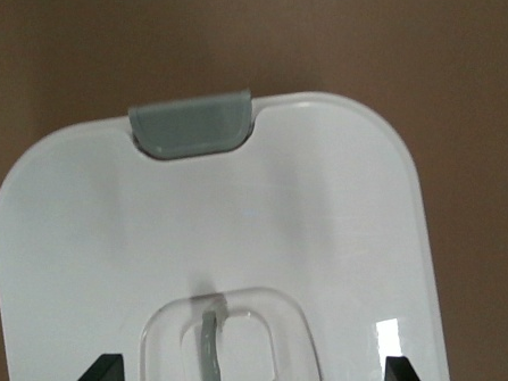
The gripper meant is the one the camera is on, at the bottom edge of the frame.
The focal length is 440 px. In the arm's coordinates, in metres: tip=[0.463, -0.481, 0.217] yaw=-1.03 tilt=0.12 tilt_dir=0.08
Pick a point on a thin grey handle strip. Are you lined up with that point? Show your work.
Thin grey handle strip: at (208, 353)
Where the gripper would land: (256, 330)
Error right in the image ≈ -0.026 m
Error up in the image ≈ -0.011 m
Image right, in the arm's axes = (cos(yaw), sin(yaw)) = (cos(-1.03), sin(-1.03)) = (0.515, -0.857)
Image up, in the arm's axes = (-sin(yaw), cos(yaw)) = (0.857, 0.515)
Move = error right * image right + error up * image up = -0.026 * (0.515, -0.857) + (-0.011) * (0.857, 0.515) = (-0.023, 0.017) m
Goal = tip + move = (0.463, -0.481) + (-0.023, 0.017) = (0.440, -0.464) m
Distance to move = sqrt((-0.023)^2 + 0.017^2) = 0.029 m
Lined up (within 0.02 m)? 0.029 >= 0.02, so no
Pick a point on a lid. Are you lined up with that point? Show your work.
Lid: at (254, 275)
Where the gripper would land: (256, 330)
Error right in the image ≈ -0.001 m
Error up in the image ≈ 0.030 m
Image right, in the arm's axes = (cos(yaw), sin(yaw)) = (cos(-1.03), sin(-1.03)) = (0.515, -0.857)
Image up, in the arm's axes = (-sin(yaw), cos(yaw)) = (0.857, 0.515)
Move = error right * image right + error up * image up = -0.001 * (0.515, -0.857) + 0.030 * (0.857, 0.515) = (0.025, 0.016) m
Goal = tip + move = (0.463, -0.481) + (0.025, 0.016) = (0.488, -0.465) m
Distance to move = sqrt(0.025^2 + 0.016^2) = 0.030 m
Lined up (within 0.02 m)? 0.030 >= 0.02, so no
